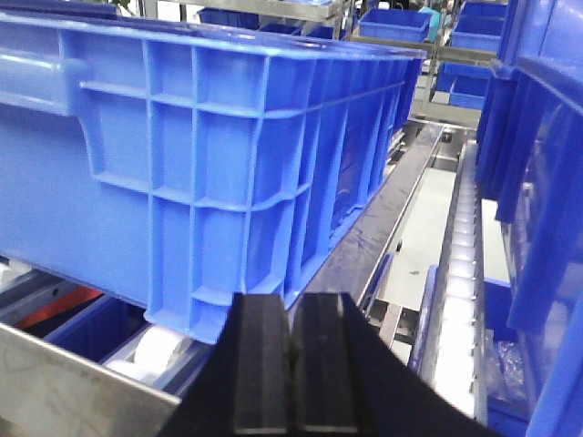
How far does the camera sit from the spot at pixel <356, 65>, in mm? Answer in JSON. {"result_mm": 324}
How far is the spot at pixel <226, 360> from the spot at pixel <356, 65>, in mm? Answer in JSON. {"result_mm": 279}
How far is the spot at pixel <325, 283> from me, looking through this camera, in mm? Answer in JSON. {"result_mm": 317}
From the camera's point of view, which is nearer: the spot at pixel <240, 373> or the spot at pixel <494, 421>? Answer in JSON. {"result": "spot at pixel <240, 373>"}
